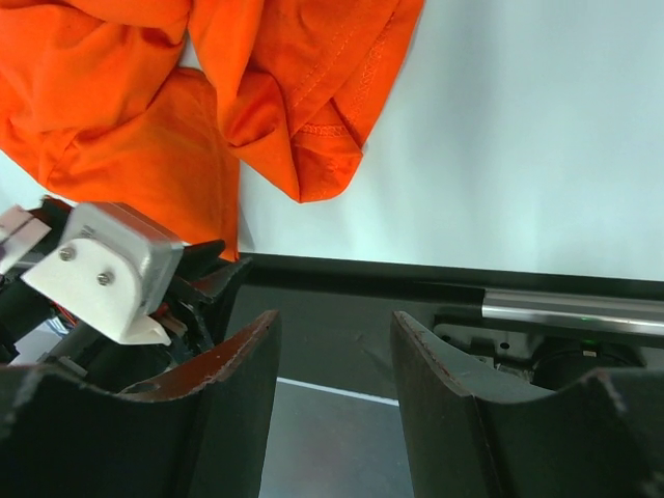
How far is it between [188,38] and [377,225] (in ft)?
0.567

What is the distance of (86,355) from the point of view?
8.42 inches

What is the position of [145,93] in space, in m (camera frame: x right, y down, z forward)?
(-0.129, -0.107, 0.272)

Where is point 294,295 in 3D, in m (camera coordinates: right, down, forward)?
(-0.038, 0.038, 0.359)

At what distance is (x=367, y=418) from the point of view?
1.374 feet

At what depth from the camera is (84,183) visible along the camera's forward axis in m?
0.353

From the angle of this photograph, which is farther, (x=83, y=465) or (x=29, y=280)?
(x=29, y=280)

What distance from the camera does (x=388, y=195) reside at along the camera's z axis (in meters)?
0.271

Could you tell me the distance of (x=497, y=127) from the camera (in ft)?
0.727

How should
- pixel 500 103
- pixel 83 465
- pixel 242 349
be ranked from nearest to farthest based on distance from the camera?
pixel 83 465 < pixel 242 349 < pixel 500 103

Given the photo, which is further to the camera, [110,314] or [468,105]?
[468,105]

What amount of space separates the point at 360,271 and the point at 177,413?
0.261 meters

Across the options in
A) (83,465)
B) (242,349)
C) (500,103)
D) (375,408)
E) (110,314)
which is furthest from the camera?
(375,408)

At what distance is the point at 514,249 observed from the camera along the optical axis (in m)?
0.259

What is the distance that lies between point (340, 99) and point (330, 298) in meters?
0.168

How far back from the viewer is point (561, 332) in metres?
0.269

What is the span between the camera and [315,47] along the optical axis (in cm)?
21.3

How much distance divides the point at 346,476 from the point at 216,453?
502 mm

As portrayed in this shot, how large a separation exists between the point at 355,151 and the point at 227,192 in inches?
4.49

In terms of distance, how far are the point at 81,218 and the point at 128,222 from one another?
19 mm

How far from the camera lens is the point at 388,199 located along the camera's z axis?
27.2 cm

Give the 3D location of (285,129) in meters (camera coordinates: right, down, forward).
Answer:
(-0.030, -0.072, 0.236)

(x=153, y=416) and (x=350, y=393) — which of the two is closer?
(x=153, y=416)
